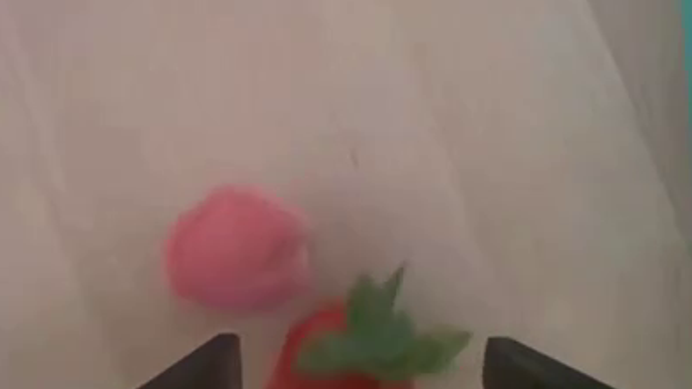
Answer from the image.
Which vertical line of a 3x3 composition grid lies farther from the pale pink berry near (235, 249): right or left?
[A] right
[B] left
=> A
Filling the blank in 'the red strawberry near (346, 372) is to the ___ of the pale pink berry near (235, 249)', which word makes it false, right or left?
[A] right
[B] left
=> B
